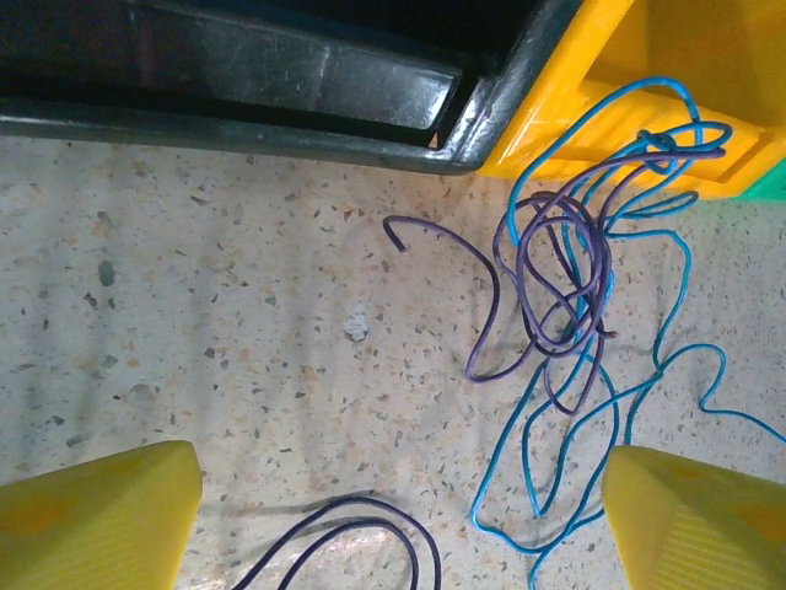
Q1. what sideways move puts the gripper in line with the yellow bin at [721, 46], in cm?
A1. right by 11.6

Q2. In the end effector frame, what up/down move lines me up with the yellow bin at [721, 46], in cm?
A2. up by 7.5

